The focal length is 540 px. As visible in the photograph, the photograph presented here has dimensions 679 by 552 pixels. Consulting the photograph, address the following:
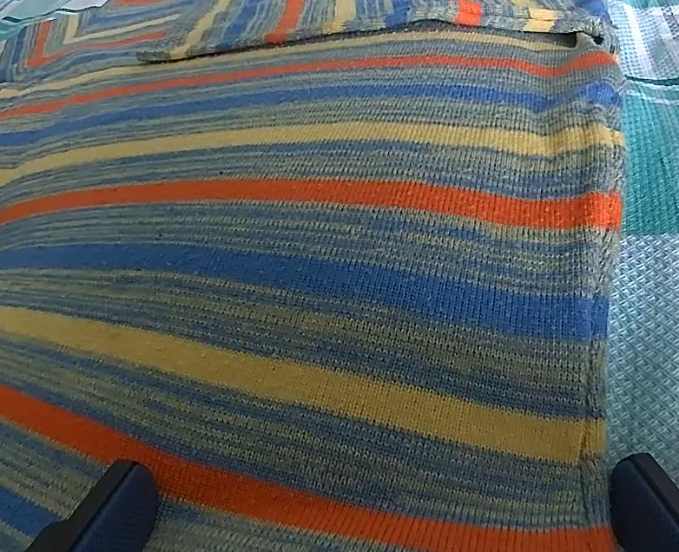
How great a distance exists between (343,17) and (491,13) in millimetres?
71

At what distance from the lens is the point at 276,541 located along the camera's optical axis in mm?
94

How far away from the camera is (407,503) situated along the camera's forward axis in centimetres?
9.2

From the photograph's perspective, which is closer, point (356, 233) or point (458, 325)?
point (458, 325)

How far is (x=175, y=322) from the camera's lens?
0.429 feet

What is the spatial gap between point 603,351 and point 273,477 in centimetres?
7.1

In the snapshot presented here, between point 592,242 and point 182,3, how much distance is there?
33.5 centimetres

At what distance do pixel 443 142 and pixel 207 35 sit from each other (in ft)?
0.592

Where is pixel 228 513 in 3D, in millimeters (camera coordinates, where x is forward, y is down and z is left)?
(100, 48, 23)

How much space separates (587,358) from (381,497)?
0.049 metres

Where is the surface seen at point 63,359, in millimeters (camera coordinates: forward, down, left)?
(132, 22, 76)

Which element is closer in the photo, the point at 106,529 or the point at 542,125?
the point at 106,529

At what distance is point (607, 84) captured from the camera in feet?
0.488

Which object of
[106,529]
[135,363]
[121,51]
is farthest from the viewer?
[121,51]

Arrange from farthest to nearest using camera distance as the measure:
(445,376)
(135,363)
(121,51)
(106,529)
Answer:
(121,51)
(135,363)
(445,376)
(106,529)

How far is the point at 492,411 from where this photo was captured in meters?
0.098

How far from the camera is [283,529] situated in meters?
0.095

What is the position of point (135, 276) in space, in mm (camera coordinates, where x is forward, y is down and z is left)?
(145, 0, 58)

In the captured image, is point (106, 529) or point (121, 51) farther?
point (121, 51)

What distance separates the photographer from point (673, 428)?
0.084m

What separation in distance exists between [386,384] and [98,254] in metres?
0.102

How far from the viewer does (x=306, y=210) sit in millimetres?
143

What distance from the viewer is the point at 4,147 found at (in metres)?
0.239
